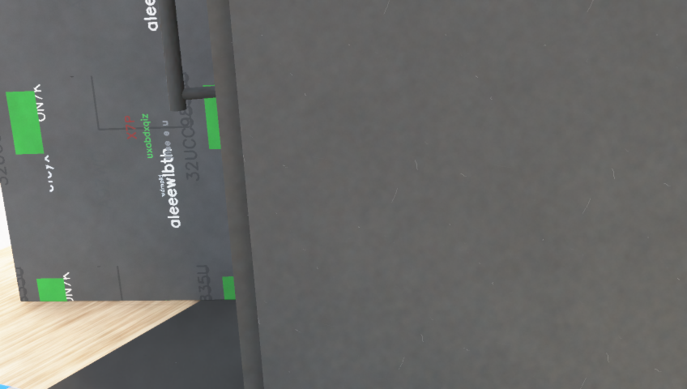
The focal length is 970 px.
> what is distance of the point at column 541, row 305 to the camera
around 48.0 cm
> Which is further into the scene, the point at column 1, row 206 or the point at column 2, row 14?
the point at column 1, row 206
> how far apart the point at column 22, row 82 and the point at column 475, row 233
around 46.2 cm
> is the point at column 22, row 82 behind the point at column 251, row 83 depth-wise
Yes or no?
yes
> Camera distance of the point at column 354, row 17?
around 46.7 cm
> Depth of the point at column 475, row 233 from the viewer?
around 48.0 cm
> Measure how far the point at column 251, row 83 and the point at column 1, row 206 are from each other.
around 154.6 cm
